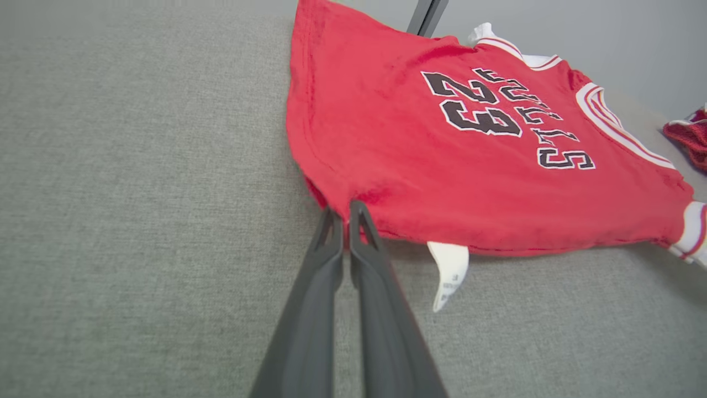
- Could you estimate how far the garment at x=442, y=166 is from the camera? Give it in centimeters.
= 20.1
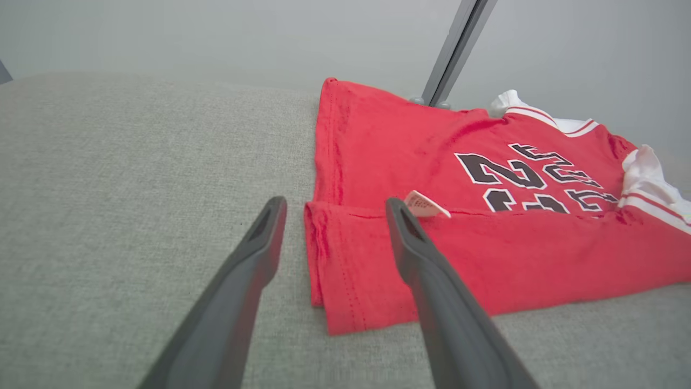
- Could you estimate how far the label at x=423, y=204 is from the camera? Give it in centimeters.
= 17.2
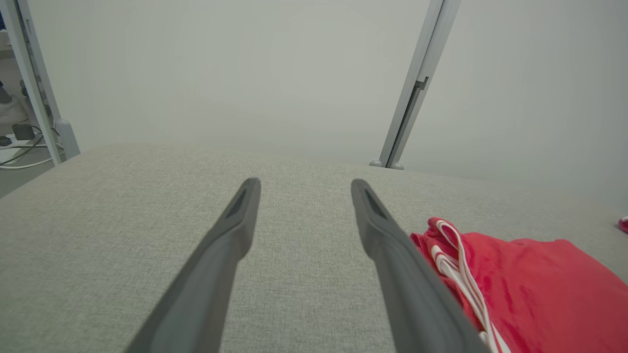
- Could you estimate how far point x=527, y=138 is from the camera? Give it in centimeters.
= 71.3
